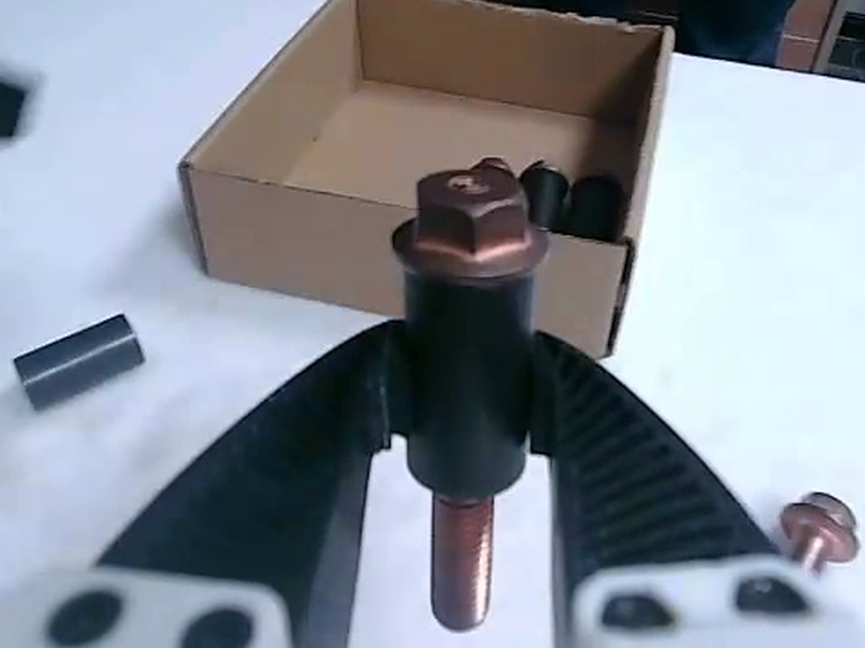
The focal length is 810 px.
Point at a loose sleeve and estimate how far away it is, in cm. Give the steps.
Position in the image: (80, 359)
Edge pixels: (68, 335), (91, 388)
Size in pixels = √((91 − 68)² + (388 − 335)²) = 58 px
True size ≈ 1.8 cm
Depth = focal length × true size / size in pixels = 810 × 1.8 / 58 = 25.1 cm
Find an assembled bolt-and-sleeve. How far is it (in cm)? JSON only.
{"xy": [475, 228], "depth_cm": 11.2}
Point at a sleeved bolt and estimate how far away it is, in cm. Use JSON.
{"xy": [467, 319], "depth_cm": 11.5}
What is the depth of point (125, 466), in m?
0.236
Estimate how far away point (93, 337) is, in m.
0.252
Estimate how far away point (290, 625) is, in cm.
7.4
